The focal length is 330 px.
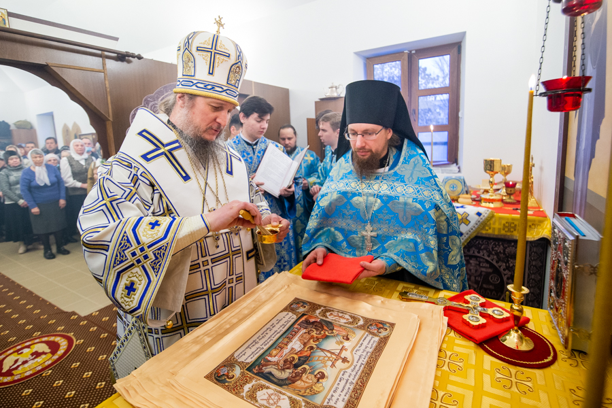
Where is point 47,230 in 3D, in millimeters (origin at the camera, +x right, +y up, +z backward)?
(-3906, -395, -5000)

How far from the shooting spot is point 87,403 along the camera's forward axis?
258 cm

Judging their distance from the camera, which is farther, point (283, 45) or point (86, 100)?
point (283, 45)

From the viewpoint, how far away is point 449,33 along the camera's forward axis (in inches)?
199

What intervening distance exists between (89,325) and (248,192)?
312 centimetres

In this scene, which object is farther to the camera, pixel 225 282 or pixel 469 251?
pixel 469 251

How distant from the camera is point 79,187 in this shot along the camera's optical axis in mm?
4949

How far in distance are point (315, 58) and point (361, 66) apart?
94 cm

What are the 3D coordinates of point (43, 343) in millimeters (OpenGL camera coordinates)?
(-2736, -1447, -3447)

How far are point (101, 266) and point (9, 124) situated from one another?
429 cm

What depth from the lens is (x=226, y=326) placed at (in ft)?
3.76

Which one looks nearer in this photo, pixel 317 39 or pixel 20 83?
pixel 20 83

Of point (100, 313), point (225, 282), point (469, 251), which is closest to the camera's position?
point (225, 282)

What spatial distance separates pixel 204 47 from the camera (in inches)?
70.8

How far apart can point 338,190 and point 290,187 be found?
6.04 feet

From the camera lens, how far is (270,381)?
88 centimetres

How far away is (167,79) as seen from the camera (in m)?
4.79

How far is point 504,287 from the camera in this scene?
329 centimetres

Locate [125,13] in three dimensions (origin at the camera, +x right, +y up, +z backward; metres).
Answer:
(-2.84, 2.99, -5.21)

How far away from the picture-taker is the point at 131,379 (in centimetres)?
90

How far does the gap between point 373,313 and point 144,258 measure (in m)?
0.88

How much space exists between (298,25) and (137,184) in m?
6.23

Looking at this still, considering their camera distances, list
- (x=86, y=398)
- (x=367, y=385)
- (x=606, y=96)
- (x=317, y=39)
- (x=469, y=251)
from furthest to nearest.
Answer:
(x=317, y=39) → (x=469, y=251) → (x=86, y=398) → (x=606, y=96) → (x=367, y=385)
